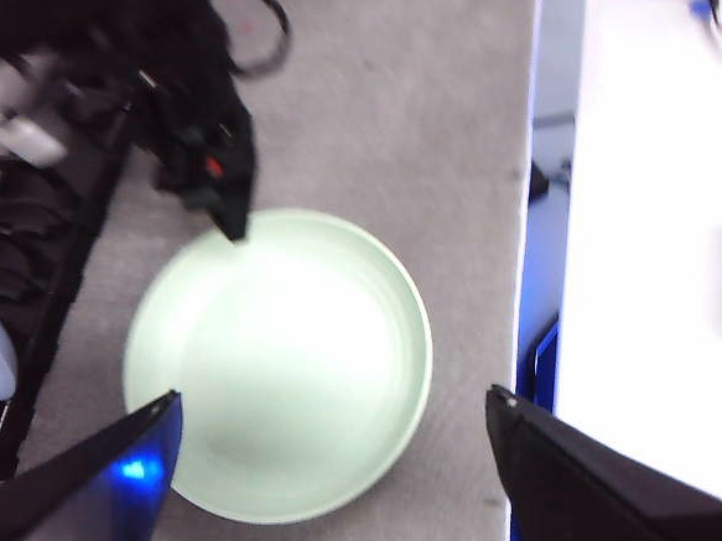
[request] teleop check: sideways distance from claw to the rack near (55, 294)?
a: right 216mm
b: left 216mm
[reply] b
[request] find the forward offset of the rack near (55, 294) from the fingertips along the gripper's pointing direction
a: 293mm
b: 188mm
[reply] a
[request] how far do the fingers have to go forward to get to the green plate near (282, 368)
a: 217mm
b: 390mm
[reply] a
[request] The gripper needs to line up with the green plate near (282, 368); what side-to-side move does that take?
a: left 35mm
b: right 35mm
[reply] a
